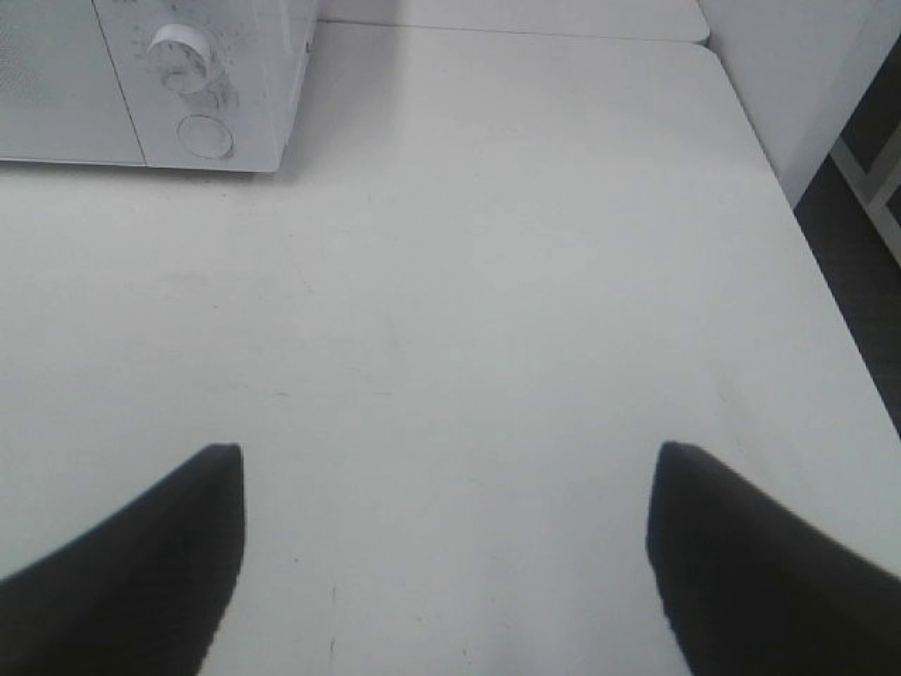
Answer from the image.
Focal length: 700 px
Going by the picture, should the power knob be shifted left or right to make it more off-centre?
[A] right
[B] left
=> B
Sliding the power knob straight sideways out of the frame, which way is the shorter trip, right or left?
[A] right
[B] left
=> B
